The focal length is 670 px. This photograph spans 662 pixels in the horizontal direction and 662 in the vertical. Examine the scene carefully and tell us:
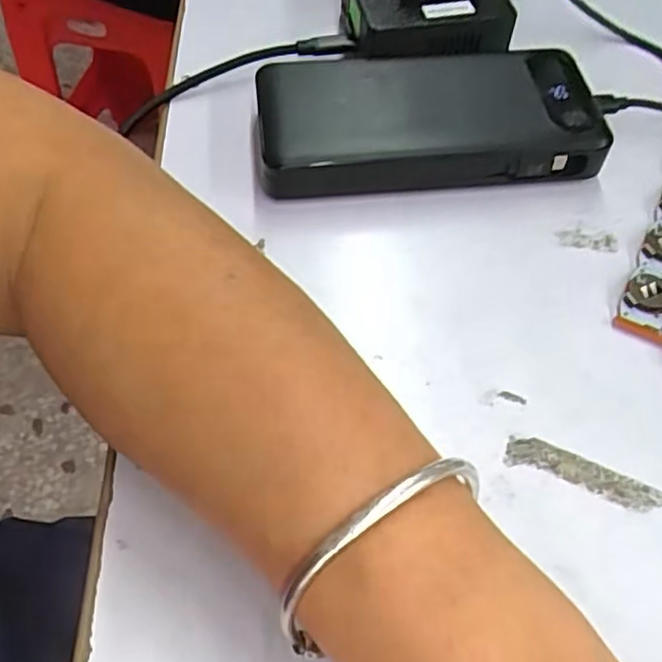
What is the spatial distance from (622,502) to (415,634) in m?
0.112

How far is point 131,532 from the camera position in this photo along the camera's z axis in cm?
22.0

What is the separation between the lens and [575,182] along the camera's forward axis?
0.317 metres

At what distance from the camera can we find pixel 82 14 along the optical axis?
0.897 m

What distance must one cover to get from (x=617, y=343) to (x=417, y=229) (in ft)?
0.327

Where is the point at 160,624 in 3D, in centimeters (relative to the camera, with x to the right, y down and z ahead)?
(-5.2, 9.0, 20.5)

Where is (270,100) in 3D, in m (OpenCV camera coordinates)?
(-0.029, -0.111, 0.321)

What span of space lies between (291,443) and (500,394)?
108 mm

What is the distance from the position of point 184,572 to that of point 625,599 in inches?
5.56

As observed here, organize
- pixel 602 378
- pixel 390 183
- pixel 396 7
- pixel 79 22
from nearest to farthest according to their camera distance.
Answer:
pixel 602 378, pixel 390 183, pixel 396 7, pixel 79 22

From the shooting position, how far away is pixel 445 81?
0.329 meters

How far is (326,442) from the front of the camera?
0.176 m

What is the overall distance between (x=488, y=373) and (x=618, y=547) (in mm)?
76

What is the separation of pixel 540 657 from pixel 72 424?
40.69 inches

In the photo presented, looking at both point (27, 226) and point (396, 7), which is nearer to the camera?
point (27, 226)

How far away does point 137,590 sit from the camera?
0.210 meters

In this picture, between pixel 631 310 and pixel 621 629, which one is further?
pixel 631 310

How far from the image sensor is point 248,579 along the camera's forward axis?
0.687 feet

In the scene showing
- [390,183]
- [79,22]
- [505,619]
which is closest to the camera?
[505,619]

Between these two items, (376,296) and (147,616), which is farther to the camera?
(376,296)

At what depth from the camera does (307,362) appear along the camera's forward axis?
189 mm

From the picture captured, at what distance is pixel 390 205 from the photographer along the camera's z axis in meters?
0.313

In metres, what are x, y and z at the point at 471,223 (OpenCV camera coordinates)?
(0.065, -0.050, 0.308)
